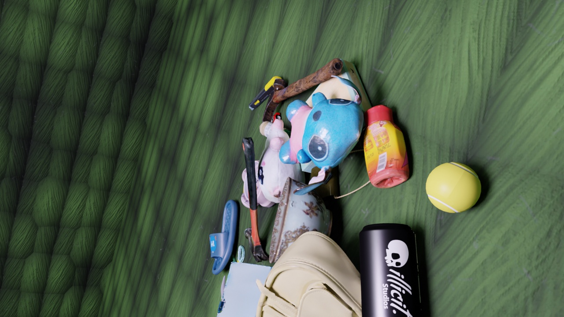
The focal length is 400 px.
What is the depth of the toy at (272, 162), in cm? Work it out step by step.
Opposite edges: (279, 118), (273, 203)
Physical span across the view ≈ 18.5 cm
Apparent span = sqrt((279 - 273)^2 + (203 - 118)^2) = 85 px
Depth = focal length * physical span / apparent span = 400 * 18.5 / 85 = 87.1 cm
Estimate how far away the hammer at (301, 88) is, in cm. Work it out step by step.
Opposite edges: (263, 116), (342, 62)
Physical span across the view ≈ 21.3 cm
Apparent span = sqrt((342 - 263)^2 + (116 - 62)^2) = 96 px
Depth = focal length * physical span / apparent span = 400 * 21.3 / 96 = 88.8 cm
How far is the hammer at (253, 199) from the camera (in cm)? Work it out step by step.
Opposite edges: (242, 139), (258, 262)
Physical span across the view ≈ 27.6 cm
Apparent span = sqrt((258 - 242)^2 + (262 - 139)^2) = 124 px
Depth = focal length * physical span / apparent span = 400 * 27.6 / 124 = 89.0 cm
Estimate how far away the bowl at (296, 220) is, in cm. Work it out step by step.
Opposite edges: (291, 178), (271, 263)
Physical span across the view ≈ 16.1 cm
Apparent span = sqrt((291 - 271)^2 + (263 - 178)^2) = 87 px
Depth = focal length * physical span / apparent span = 400 * 16.1 / 87 = 74.0 cm
